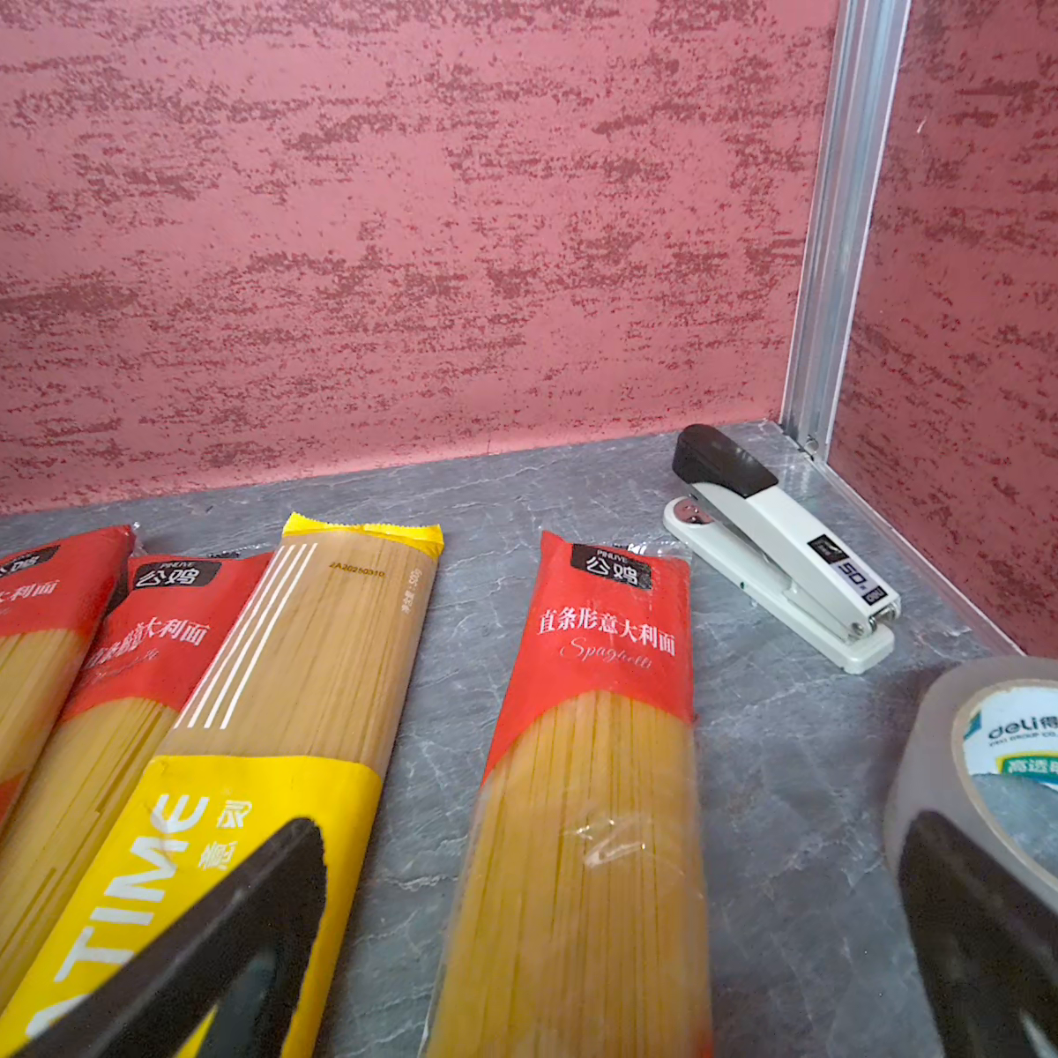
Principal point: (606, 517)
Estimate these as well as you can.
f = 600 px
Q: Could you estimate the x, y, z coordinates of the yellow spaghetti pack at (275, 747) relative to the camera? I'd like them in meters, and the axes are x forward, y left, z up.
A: [0.222, 0.122, -0.082]
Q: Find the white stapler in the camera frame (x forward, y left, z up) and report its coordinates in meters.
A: [0.314, -0.075, -0.006]
